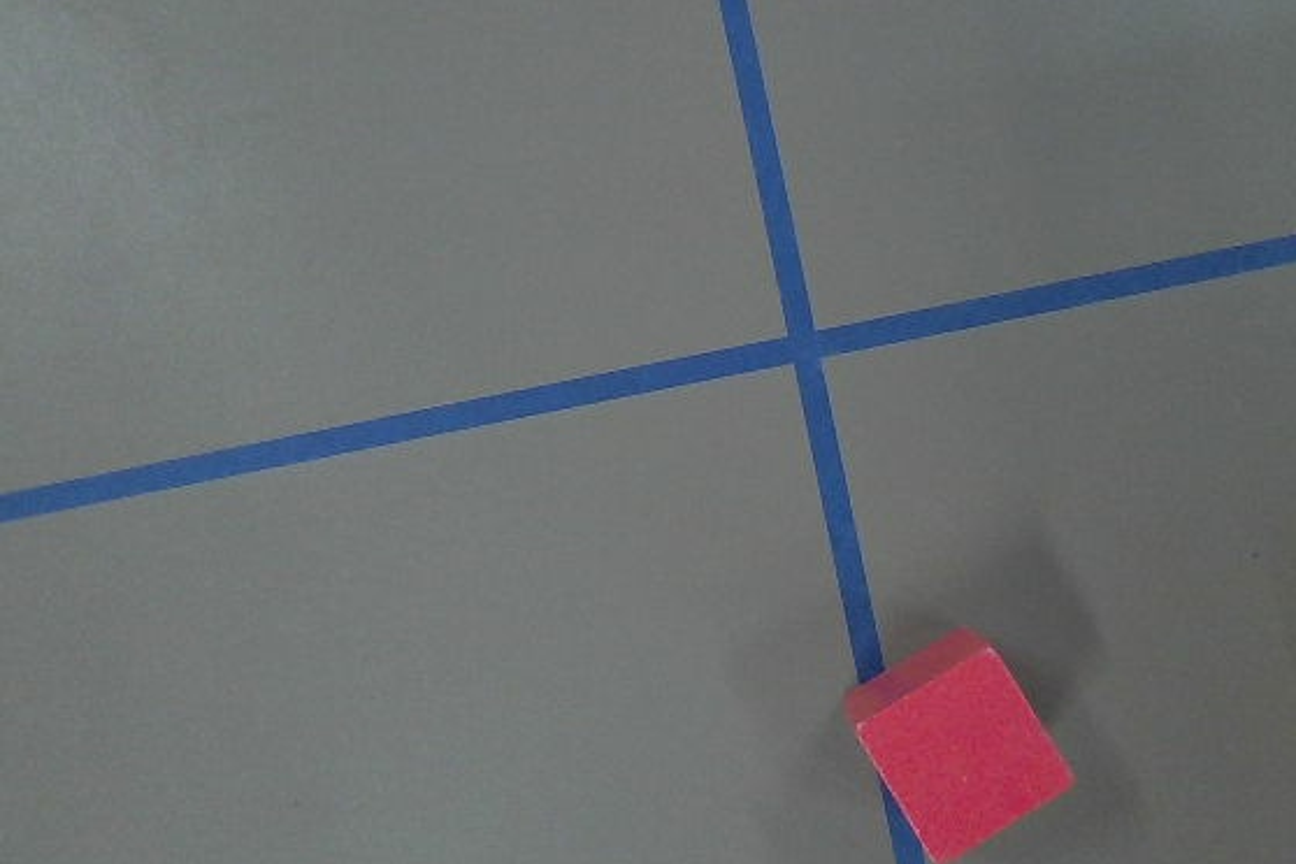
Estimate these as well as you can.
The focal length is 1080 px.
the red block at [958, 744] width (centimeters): 5.0
